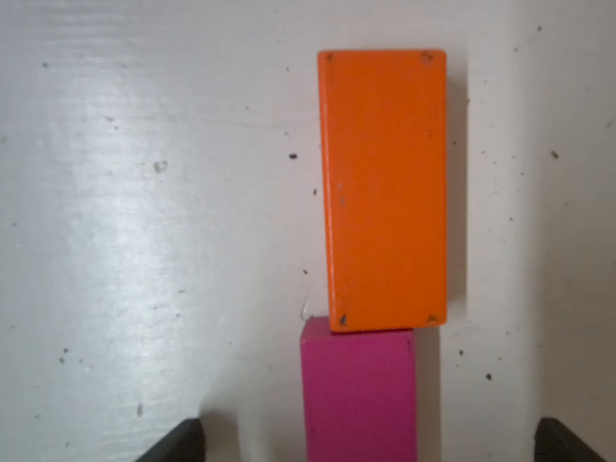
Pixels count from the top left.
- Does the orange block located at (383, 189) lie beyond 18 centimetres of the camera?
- No.
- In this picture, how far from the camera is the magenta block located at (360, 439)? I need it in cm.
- 8.5 centimetres.
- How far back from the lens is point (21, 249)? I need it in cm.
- 10.1 centimetres.
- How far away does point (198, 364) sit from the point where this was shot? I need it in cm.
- 10.1 centimetres.
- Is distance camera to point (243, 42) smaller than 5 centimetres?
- No.
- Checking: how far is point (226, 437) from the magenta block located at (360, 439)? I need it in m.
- 0.042 metres.
